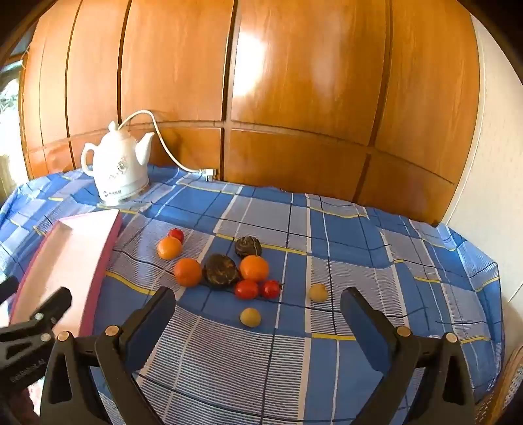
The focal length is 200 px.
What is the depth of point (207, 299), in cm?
25.2
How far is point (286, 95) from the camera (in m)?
0.402
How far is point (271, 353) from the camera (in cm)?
19.9
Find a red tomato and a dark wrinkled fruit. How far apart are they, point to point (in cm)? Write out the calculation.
Red tomato: pixel (245, 289), depth ~ 25.3 cm
Dark wrinkled fruit: pixel (220, 270), depth ~ 26.6 cm
Offset across the image ~ 4.1 cm
Depth offset = 26.6 - 25.3 = 1.3 cm
Straight-line distance = sqrt(offset across the image**2 + depth offset**2) = sqrt(4.1**2 + 1.3**2) = 4.3 cm
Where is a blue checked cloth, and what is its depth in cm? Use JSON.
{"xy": [300, 368], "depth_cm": 18.3}
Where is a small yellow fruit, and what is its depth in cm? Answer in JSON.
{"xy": [251, 317], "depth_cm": 22.2}
